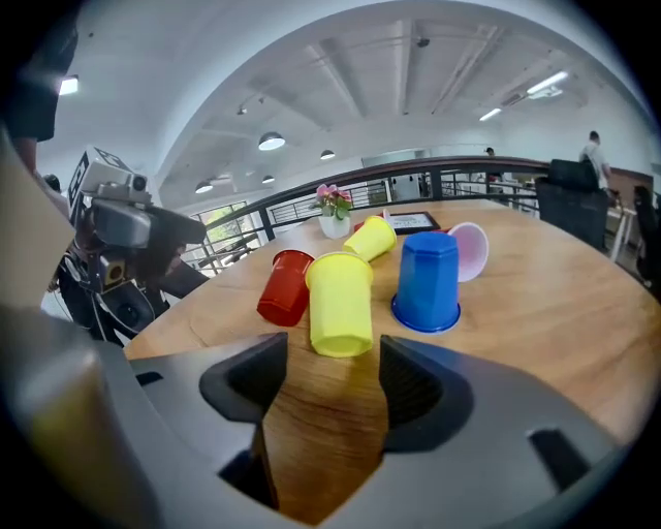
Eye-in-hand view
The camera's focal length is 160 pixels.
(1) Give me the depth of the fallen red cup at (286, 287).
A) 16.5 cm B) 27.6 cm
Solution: A
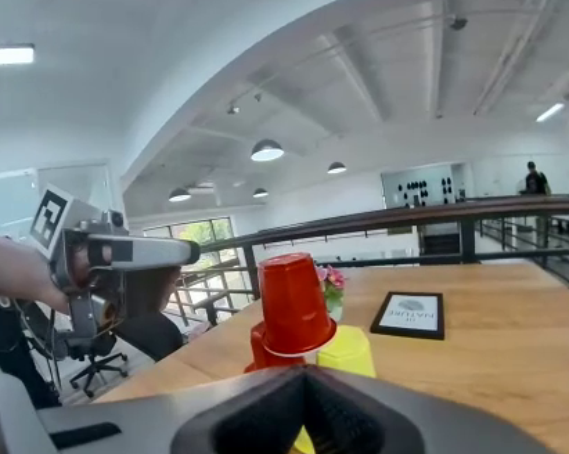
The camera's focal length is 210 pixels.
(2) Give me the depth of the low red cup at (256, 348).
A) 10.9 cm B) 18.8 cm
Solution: B
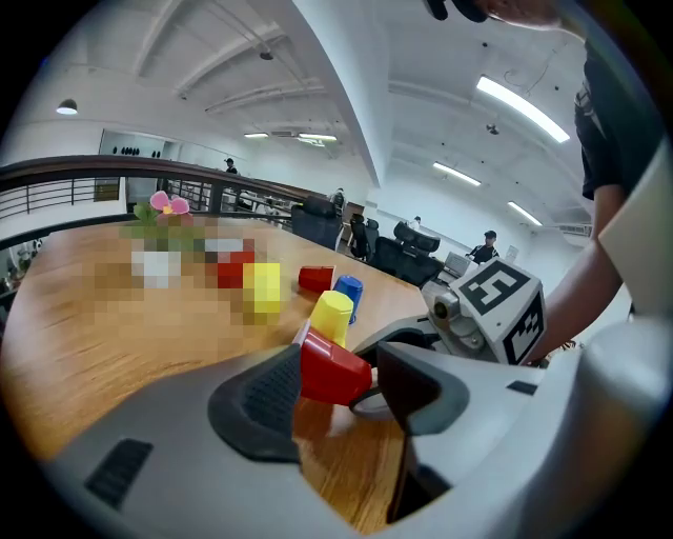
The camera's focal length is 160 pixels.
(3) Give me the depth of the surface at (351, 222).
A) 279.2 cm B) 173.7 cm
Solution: A
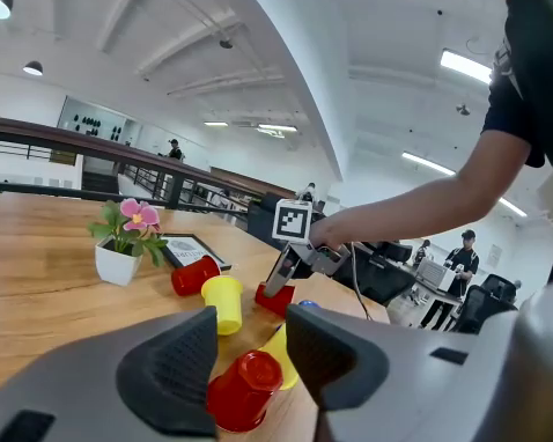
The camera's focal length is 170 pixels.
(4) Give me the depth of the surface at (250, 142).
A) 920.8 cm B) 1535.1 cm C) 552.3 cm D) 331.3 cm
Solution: C
